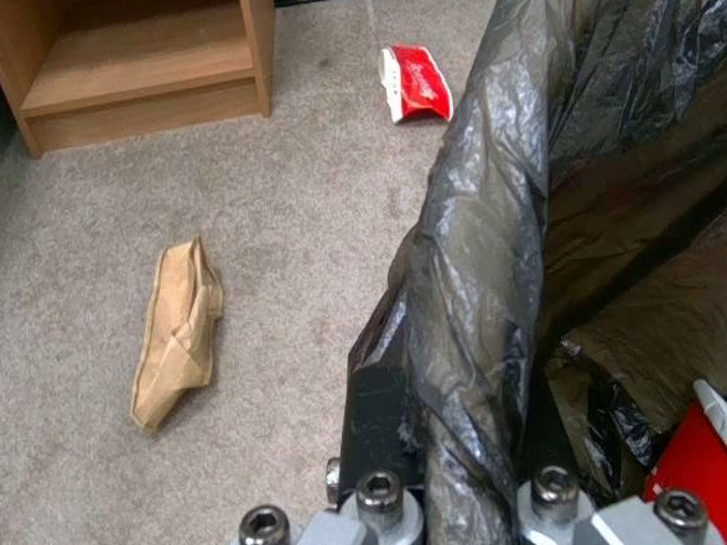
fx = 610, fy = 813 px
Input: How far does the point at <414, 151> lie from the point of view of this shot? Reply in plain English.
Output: The point at <414, 151> appears at a camera distance of 31.4in.
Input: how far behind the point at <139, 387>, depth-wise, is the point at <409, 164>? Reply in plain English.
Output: Along the optical axis, the point at <409, 164> is offset behind the point at <139, 387> by 7.6in.
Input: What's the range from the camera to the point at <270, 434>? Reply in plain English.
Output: The z-distance from the camera to the point at <270, 434> is 22.2in.
